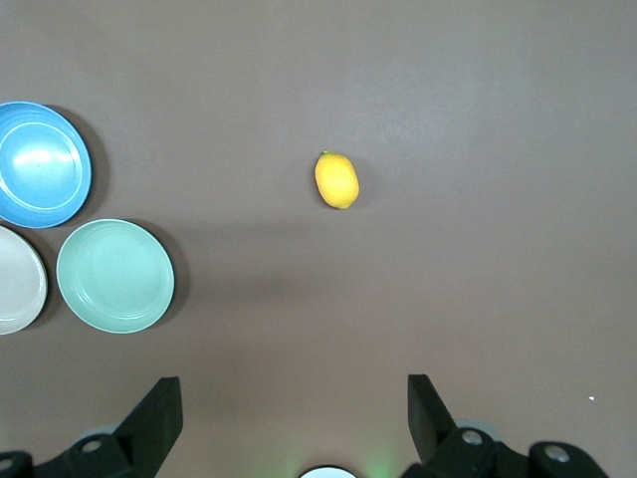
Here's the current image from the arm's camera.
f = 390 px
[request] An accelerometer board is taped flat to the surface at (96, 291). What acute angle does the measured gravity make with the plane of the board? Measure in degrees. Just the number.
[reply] 84
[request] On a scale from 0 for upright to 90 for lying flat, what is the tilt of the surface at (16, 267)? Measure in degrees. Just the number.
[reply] 89
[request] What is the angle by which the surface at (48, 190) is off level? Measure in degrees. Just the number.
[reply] 3
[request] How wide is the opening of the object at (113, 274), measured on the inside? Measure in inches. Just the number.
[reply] 7
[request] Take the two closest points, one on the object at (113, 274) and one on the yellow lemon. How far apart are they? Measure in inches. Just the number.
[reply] 11
